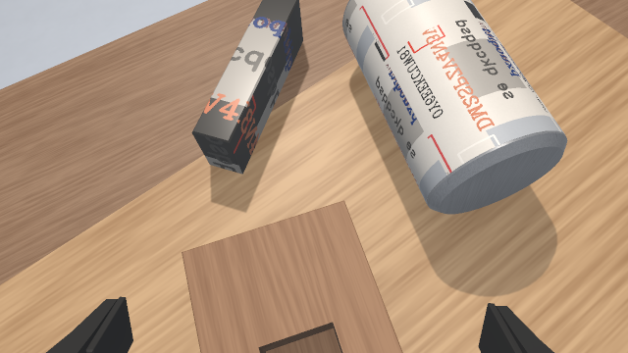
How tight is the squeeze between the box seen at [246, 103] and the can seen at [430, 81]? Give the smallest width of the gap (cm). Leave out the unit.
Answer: 2.9
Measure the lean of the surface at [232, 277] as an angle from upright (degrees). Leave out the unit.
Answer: 90
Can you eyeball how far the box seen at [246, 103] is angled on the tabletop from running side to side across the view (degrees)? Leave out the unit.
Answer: 71
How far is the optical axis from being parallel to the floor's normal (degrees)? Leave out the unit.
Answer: 26
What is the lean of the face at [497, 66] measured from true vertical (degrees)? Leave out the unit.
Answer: 71
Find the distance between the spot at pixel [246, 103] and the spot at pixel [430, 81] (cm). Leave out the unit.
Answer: 9.1
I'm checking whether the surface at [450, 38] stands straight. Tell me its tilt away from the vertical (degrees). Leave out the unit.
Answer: 86
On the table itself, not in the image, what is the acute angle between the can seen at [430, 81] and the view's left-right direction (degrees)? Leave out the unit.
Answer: 72
